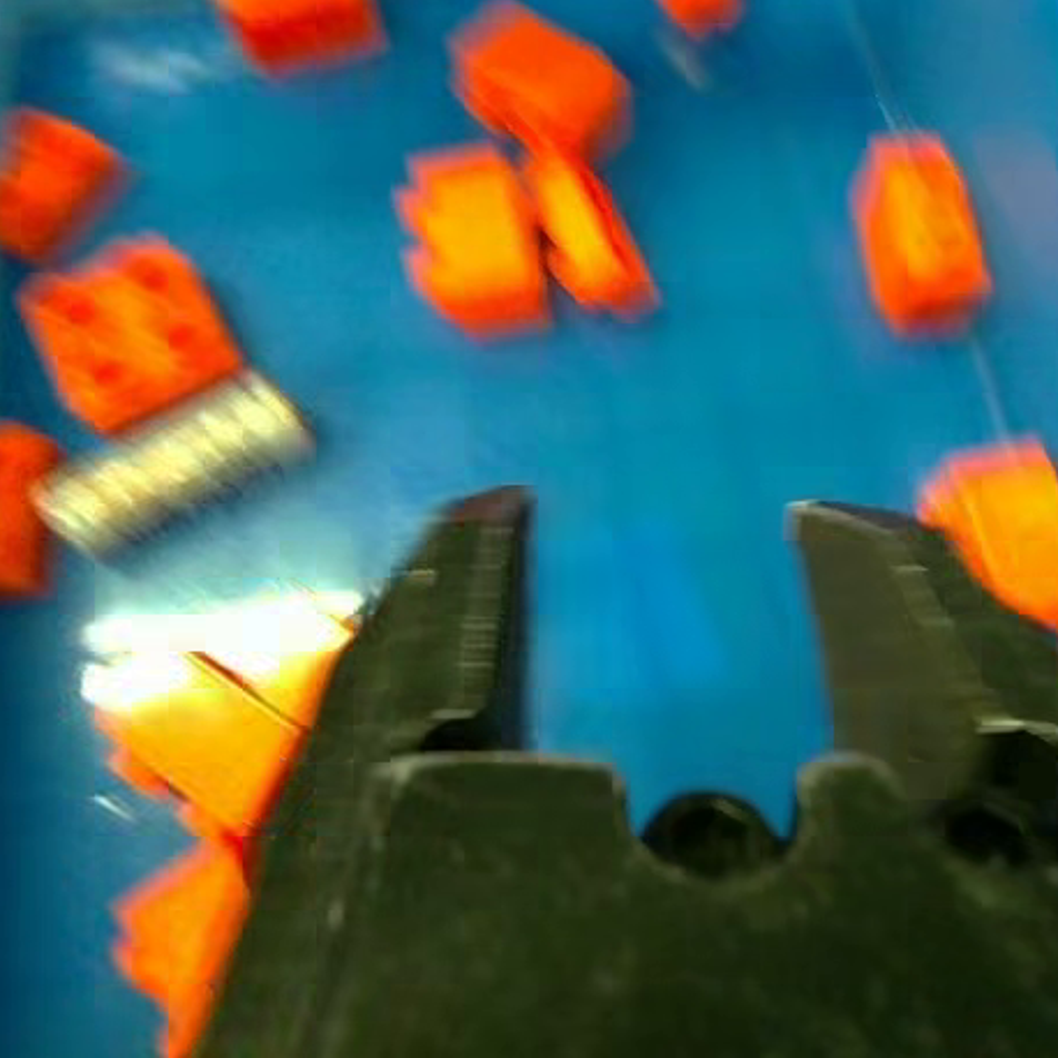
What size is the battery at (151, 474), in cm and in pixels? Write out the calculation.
Real size: about 5.4 cm
Opposite edges: (47, 525), (294, 405)
Size in pixels = sqrt((294 - 47)^2 + (525 - 405)^2) = 275 px
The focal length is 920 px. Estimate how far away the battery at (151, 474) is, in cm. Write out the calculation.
Depth = focal length * real size / size in pixels = 920 * 5.4 / 275 = 18.1 cm
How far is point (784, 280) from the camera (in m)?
0.211
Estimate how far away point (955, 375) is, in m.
0.203
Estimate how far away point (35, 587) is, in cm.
17.6
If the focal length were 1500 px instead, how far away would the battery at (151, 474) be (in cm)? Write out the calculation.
Depth = focal length * real size / size in pixels = 1500 * 5.4 / 275 = 29.5 cm
